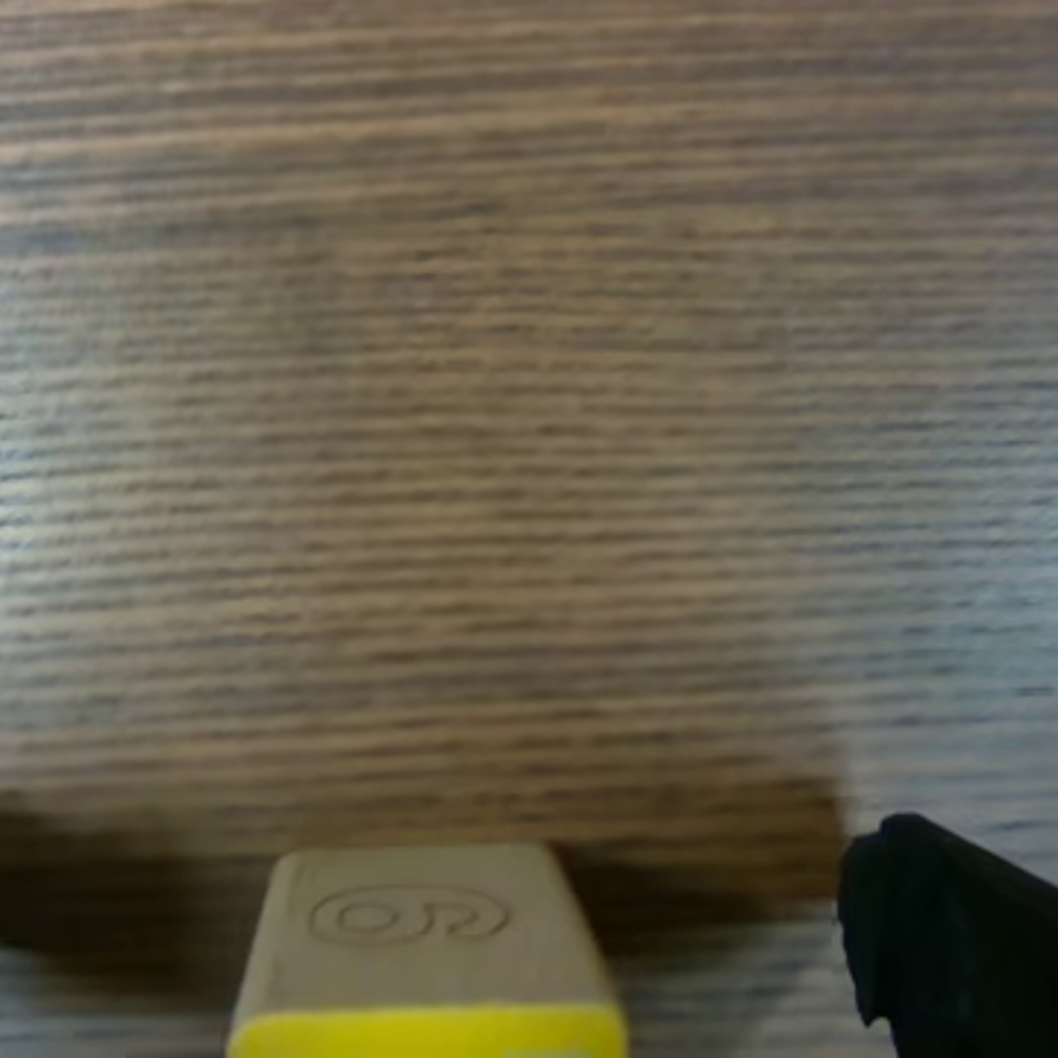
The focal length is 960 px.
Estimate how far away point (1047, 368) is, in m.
0.101
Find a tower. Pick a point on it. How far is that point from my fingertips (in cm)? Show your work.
Where the fingertips would meet: at (402, 868), depth ≈ 9.5 cm
Tower: at (424, 947), depth ≈ 8.0 cm
Ahead = object depth − fingertip depth = 8.0 − 9.5 = -1.5 cm
Right of the fingertips ≈ 0.2 cm
Down from the fingertips ≈ 0.1 cm
Total distance = √(ahead² + right² + down²) = √((-1.5)² + 0.2² + 0.1²) = 1.5 cm
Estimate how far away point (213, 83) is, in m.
0.098
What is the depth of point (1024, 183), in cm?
10.0
